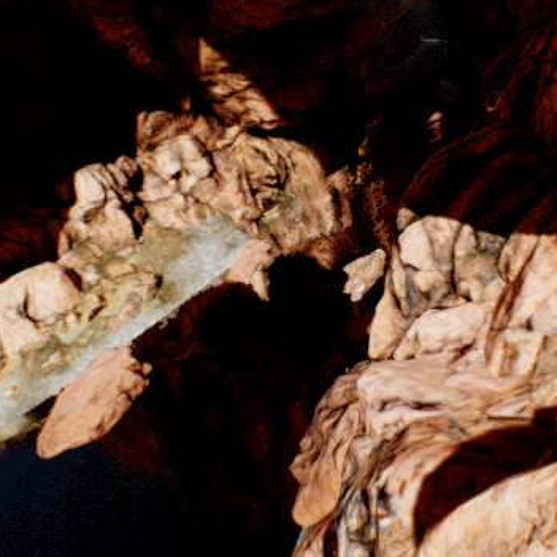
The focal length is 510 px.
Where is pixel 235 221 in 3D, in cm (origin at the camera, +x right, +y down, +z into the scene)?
(-221, -337, 2943)

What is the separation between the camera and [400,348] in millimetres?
11490

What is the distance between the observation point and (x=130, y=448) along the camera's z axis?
18720 mm

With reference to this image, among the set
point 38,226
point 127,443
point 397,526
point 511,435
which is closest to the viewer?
point 397,526

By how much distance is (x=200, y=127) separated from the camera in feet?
100

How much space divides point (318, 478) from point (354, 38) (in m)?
25.0

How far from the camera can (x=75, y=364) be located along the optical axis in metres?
24.7

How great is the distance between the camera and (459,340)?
10.2 m

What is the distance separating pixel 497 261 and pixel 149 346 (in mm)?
16903

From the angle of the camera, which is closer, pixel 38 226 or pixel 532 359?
pixel 532 359

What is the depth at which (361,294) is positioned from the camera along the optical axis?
66.6 feet

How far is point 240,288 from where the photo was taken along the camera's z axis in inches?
985

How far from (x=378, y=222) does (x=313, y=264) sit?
402 cm

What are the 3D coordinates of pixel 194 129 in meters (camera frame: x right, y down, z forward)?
(-4.72, -8.88, 30.30)

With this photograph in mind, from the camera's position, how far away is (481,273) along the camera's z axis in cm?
1079

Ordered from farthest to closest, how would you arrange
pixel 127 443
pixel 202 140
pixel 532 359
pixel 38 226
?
pixel 202 140
pixel 38 226
pixel 127 443
pixel 532 359

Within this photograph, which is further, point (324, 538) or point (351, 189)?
point (351, 189)

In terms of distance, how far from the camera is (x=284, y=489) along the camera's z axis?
47.8 feet

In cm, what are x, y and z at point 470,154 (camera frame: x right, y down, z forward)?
(471, -304, 1160)

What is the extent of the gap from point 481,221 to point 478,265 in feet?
3.31

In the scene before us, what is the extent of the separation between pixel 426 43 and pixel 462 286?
57.5m

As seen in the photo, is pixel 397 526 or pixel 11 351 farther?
pixel 11 351

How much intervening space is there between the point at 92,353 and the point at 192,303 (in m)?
4.73
